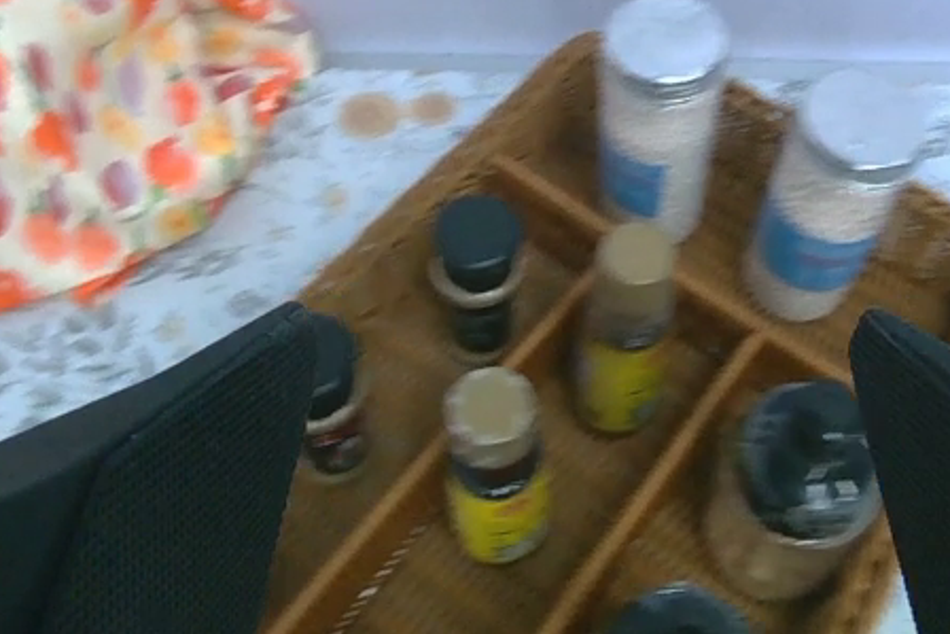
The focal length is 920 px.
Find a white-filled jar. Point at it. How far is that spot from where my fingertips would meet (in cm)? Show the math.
Where the fingertips would meet: at (587, 322), depth ≈ 14.9 cm
White-filled jar: at (666, 28), depth ≈ 42.1 cm
Ahead = object depth - fingertip depth = 42.1 - 14.9 = 27.2 cm
Right of the fingertips ≈ 3.3 cm
Down from the fingertips ≈ -10.1 cm
Straight-line distance = sqrt(ahead^2 + right^2 + down^2) = sqrt(27.2^2 + 3.3^2 + (-10.1)^2) = 29.2 cm
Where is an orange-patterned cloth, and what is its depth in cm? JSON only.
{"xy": [62, 60], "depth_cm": 47.1}
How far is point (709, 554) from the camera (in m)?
0.427
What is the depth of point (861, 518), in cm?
34.6
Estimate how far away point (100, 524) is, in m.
0.083
